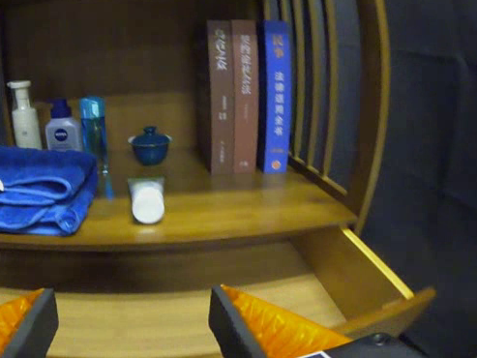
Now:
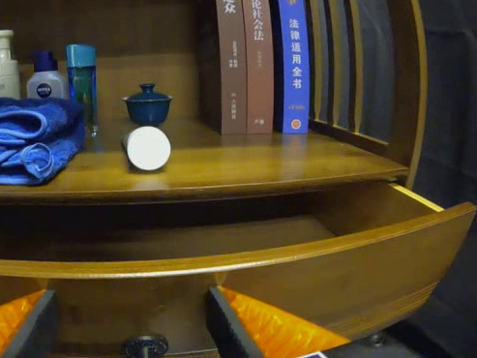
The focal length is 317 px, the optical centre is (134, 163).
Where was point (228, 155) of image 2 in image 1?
[215, 202]
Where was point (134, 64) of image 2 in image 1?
[137, 102]
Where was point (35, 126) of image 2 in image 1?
[61, 189]
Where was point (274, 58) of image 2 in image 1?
[259, 109]
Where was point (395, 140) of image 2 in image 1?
[351, 190]
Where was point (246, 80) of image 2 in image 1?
[233, 129]
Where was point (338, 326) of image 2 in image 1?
hidden
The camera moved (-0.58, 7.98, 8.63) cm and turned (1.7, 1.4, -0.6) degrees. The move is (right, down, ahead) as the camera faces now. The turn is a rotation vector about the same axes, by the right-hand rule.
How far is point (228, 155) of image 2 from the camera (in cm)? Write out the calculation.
Match in image 1: (215, 202)
Lens distortion: too large to triangulate
Depth by eye: about 30.9 cm
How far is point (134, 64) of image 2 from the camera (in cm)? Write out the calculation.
Match in image 1: (137, 102)
Lens distortion: too large to triangulate
Depth by eye: about 53.4 cm
